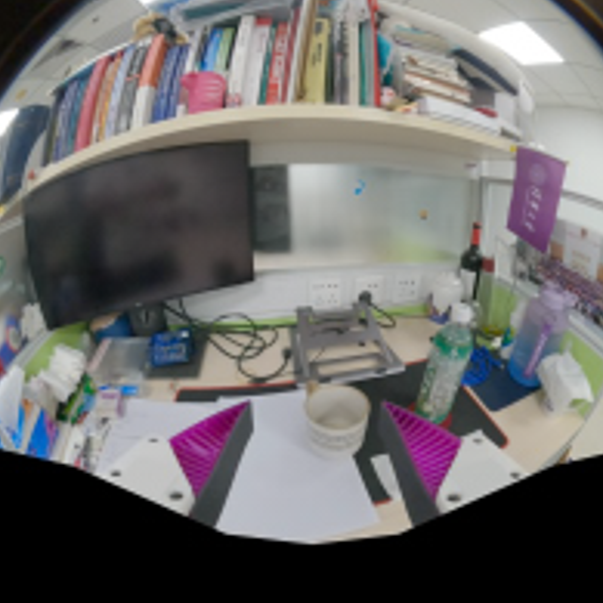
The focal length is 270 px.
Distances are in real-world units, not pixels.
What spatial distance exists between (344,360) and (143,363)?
0.44m

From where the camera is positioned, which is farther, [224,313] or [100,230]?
[224,313]

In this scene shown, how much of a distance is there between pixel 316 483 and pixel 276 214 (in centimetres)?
55.9

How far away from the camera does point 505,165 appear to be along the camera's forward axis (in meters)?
0.51

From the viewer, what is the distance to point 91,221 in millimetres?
395

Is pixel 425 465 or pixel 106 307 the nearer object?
pixel 425 465

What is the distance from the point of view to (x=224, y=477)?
91 millimetres

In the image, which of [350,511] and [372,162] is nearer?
[350,511]

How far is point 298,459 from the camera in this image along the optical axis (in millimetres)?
352

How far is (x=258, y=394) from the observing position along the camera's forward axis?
48.4 cm

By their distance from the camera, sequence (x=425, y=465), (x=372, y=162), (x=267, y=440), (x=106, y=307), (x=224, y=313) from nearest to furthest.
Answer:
1. (x=425, y=465)
2. (x=267, y=440)
3. (x=106, y=307)
4. (x=372, y=162)
5. (x=224, y=313)

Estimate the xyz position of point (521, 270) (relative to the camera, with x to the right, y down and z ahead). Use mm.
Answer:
(545, -76, 503)

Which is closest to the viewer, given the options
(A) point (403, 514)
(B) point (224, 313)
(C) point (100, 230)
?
(A) point (403, 514)

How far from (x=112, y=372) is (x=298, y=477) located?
42.5 centimetres

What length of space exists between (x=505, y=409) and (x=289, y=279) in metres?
0.57

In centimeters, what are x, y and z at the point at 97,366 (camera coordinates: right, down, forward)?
(-44.8, 14.2, 44.8)

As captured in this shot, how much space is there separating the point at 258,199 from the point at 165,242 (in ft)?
0.78

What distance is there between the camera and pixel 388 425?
12.6cm

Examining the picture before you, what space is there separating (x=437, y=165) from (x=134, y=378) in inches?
34.70

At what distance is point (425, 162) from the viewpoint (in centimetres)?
58.1

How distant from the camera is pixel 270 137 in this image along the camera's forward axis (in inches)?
18.67

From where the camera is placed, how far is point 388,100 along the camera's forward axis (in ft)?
1.03

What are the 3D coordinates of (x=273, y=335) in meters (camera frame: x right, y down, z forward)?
(-0.071, 0.086, 0.678)
